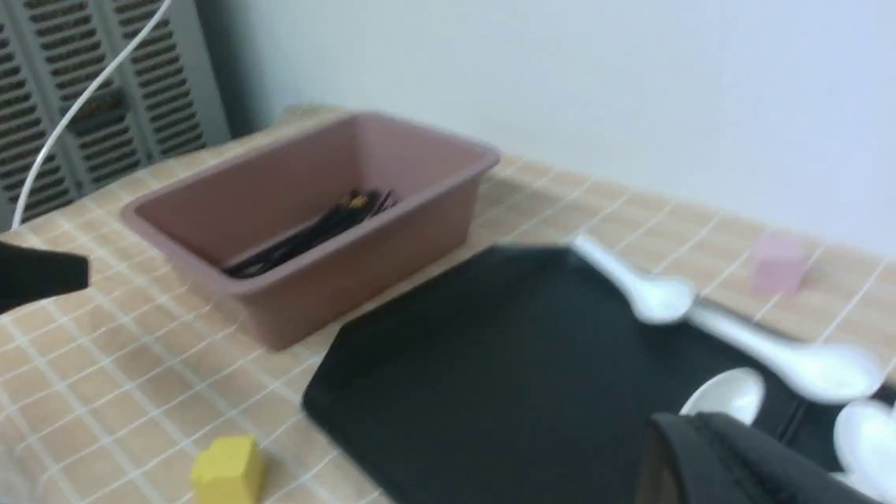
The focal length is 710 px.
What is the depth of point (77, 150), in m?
1.152
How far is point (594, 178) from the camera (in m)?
0.837
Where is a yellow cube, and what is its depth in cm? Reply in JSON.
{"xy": [227, 475], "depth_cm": 47.0}
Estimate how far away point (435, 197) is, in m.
0.649
